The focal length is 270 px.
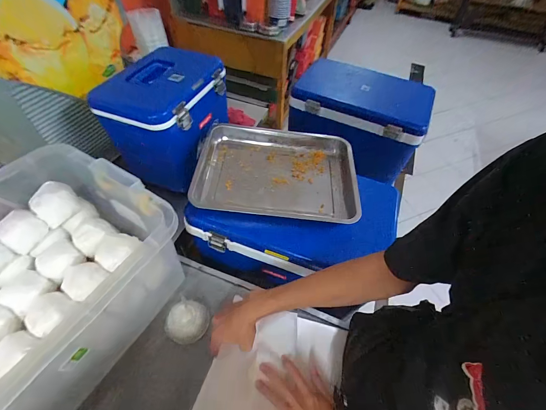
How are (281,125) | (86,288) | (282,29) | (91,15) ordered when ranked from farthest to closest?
(281,125)
(282,29)
(91,15)
(86,288)

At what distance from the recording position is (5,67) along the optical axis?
53.7 cm

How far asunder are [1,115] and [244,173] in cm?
54.7

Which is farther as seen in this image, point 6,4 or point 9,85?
point 9,85

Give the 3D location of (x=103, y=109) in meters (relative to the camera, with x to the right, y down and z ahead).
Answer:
(-0.392, -0.220, 0.618)

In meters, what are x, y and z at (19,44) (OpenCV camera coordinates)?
(-0.512, -0.323, 0.542)

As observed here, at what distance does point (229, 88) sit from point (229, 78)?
0.257 feet

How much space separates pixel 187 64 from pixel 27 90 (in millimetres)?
363

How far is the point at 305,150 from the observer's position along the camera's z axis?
76.4 centimetres

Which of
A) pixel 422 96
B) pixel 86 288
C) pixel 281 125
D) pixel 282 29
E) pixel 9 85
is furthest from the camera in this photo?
pixel 281 125

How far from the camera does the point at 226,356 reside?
1.783 ft

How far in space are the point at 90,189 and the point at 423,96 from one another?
114.9cm

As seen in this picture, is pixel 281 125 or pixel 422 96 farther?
pixel 281 125

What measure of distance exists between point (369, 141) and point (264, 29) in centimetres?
104.7

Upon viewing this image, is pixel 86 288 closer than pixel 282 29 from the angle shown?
Yes

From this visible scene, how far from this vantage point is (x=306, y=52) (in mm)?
2334

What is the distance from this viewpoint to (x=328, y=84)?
96.3cm

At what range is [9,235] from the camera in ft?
1.674

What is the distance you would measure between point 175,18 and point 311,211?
1.657m

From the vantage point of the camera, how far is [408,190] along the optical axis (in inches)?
81.88

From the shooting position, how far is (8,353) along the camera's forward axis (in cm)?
41.7

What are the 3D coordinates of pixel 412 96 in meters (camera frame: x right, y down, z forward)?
(0.529, -0.411, 1.021)

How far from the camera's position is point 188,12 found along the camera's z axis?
5.741ft
